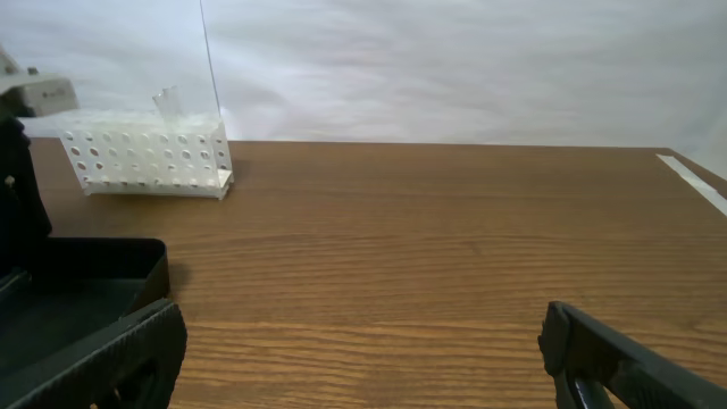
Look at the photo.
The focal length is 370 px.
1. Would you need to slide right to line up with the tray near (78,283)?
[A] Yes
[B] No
B
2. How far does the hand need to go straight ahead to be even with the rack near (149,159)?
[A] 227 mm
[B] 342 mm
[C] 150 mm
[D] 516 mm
B
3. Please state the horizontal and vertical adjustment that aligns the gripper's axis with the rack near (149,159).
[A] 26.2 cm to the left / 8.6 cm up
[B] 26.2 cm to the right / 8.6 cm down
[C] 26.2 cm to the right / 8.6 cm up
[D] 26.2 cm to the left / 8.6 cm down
D
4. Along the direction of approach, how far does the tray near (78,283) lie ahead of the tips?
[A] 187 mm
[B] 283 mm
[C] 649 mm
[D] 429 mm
A
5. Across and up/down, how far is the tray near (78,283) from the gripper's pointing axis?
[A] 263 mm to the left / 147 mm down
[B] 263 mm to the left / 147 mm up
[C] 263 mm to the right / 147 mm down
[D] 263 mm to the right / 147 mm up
A
